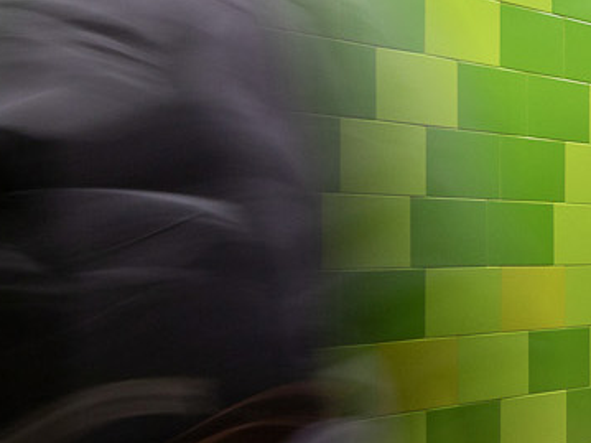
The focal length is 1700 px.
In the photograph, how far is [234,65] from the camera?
2.12 m

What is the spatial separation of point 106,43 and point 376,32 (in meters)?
2.77

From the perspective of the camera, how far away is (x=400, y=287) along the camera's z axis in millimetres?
4849

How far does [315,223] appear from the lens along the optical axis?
223cm

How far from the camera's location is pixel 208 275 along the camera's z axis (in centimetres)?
209

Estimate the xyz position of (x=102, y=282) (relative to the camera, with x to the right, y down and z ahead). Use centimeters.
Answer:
(-22, 7, 203)

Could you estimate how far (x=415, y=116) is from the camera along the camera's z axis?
16.1 ft

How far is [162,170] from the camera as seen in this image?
206 cm

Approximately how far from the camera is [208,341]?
210 cm

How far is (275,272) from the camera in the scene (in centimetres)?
215

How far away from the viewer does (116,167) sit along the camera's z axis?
2.02 meters

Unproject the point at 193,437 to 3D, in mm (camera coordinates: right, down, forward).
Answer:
(-120, 264, 2101)

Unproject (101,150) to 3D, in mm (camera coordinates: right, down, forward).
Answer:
(-219, -81, 2022)
